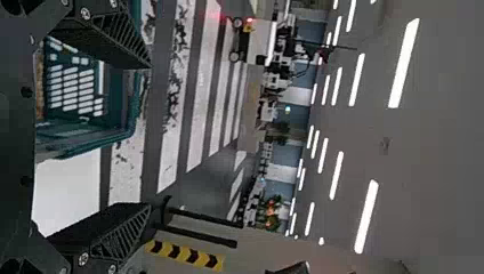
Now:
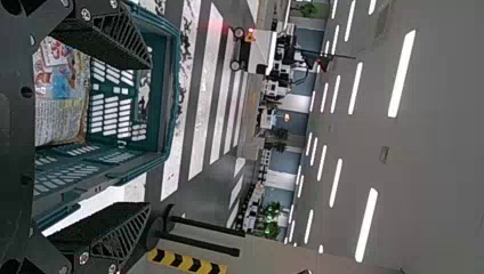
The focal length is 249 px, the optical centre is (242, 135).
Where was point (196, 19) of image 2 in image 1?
[193, 8]
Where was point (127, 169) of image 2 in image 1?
[74, 142]
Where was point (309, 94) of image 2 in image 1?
[311, 86]
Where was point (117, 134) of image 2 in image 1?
[77, 109]
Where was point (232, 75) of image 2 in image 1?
[231, 67]
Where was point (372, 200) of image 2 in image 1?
[373, 192]
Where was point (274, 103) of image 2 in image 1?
[275, 96]
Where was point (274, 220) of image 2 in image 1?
[275, 213]
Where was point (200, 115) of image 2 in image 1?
[198, 107]
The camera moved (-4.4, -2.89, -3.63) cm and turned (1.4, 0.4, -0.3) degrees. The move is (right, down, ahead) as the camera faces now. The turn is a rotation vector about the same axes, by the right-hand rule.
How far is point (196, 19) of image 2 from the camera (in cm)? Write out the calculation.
In image 1: (193, 8)
Lens distortion: small
Corrected for the turn = (193, 8) rotated by (-1.4, -0.4, 0.3) degrees = (192, 15)
Shift in x = 192 - 196 = -4 px, too small to triangulate
Depth by eye: about 260.1 cm
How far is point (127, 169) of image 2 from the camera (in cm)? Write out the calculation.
In image 1: (74, 142)
Lens distortion: small
Corrected for the turn = (74, 142) rotated by (-1.4, -0.4, 0.3) degrees = (71, 147)
Shift in x = 71 - 127 = -56 px
Pixels from centre = 71 - 242 = -171 px
Depth = (focal length * move right - pixels from centre * move ahead) / shift = (249 * (-4.4) - (-171) * (-3.63)) / (-56) = (-1095.6 - 620.73) / (-56) = -1716.33 / (-56) = 30.6 cm
